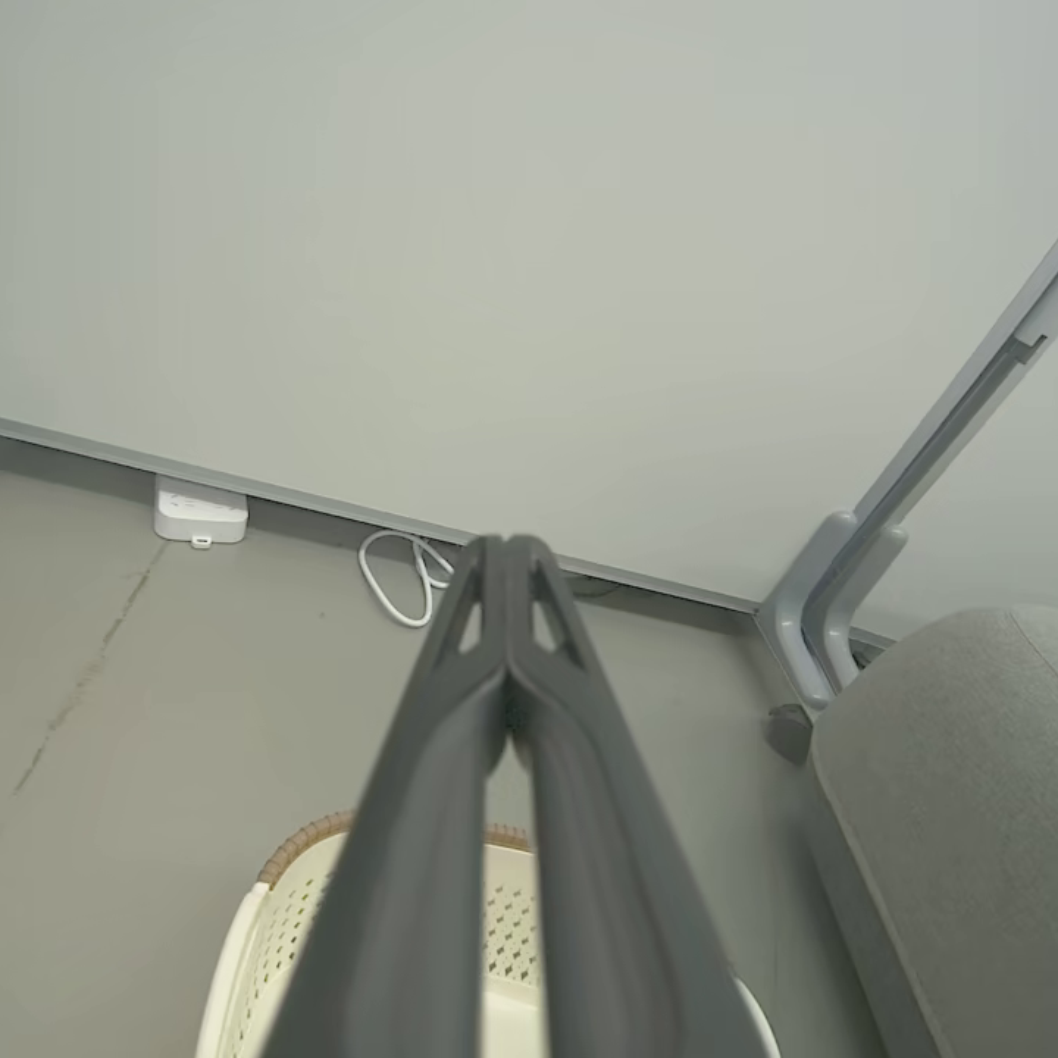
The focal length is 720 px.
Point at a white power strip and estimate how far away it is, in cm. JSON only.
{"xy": [202, 516], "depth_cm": 76.6}
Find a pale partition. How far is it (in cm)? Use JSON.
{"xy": [468, 265], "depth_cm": 65.3}
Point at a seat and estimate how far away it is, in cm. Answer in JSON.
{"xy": [1055, 823], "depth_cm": 45.9}
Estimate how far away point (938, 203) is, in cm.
65.5
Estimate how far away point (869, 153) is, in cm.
62.6
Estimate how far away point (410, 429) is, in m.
0.746
